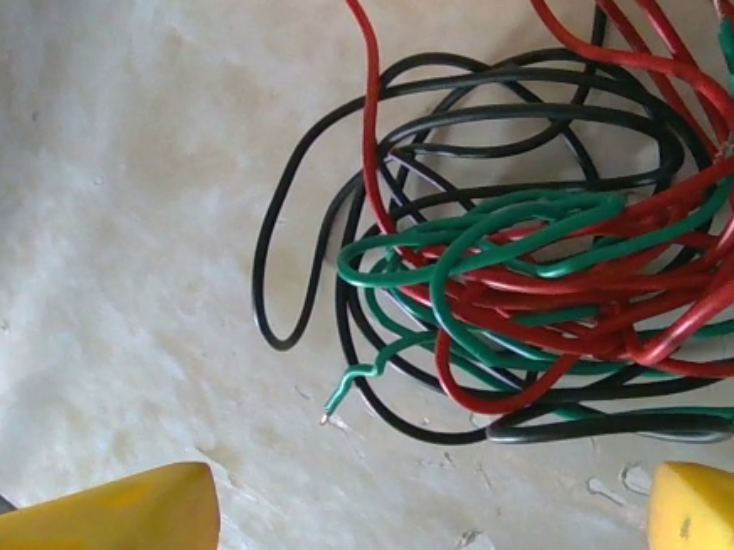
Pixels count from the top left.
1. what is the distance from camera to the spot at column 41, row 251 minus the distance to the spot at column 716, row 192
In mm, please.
~192 millimeters
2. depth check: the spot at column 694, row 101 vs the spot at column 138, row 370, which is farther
the spot at column 138, row 370
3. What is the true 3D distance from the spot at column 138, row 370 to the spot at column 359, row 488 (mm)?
~117 millimeters
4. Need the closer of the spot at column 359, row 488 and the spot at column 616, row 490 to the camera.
the spot at column 616, row 490
